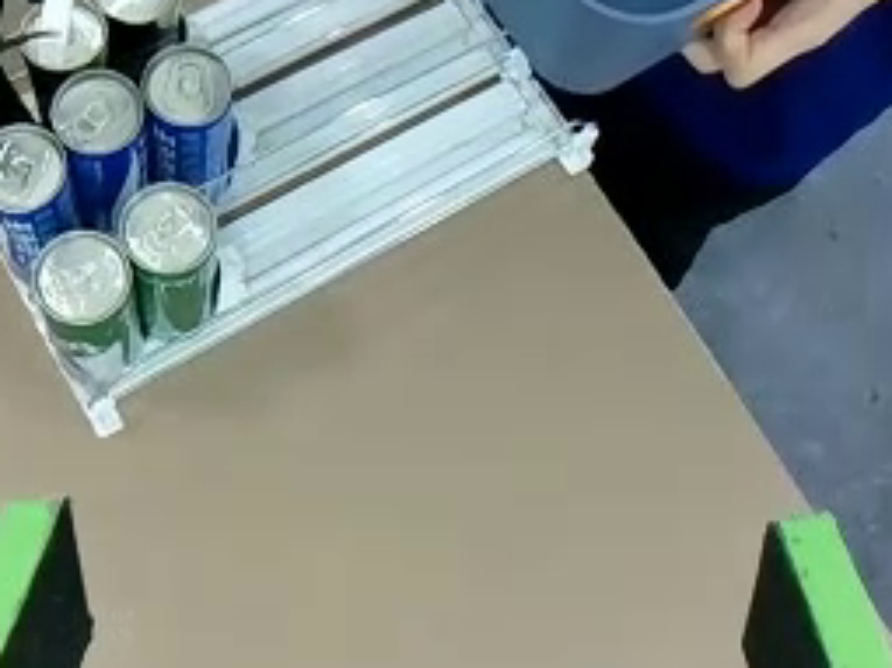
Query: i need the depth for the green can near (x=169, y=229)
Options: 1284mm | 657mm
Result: 657mm
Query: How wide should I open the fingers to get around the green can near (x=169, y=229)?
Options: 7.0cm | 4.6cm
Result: 4.6cm
